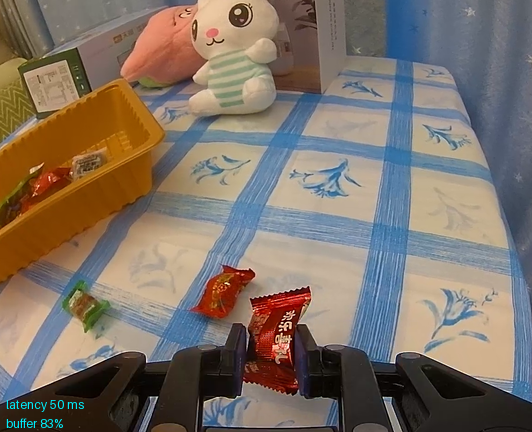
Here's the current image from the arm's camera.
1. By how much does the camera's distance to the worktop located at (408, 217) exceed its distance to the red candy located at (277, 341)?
Something like 13.6 cm.
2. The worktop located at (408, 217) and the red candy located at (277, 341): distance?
Approximately 18.3 cm.
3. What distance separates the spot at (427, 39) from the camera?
I'd say 51.2 cm.
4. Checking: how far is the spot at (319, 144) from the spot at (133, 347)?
The distance is about 26.4 cm.
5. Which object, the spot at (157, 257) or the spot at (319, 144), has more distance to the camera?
The more distant is the spot at (319, 144).
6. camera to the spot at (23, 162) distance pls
About 37.8 cm.
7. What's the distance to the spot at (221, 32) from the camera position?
35.4 cm from the camera.
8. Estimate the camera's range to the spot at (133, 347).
The camera is 21.9 cm from the spot at (133, 347).
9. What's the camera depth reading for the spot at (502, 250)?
It's roughly 22.9 cm from the lens.
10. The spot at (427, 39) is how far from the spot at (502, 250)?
Somewhere around 45.7 cm.
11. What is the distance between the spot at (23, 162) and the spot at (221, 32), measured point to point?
Looks like 30.5 cm.
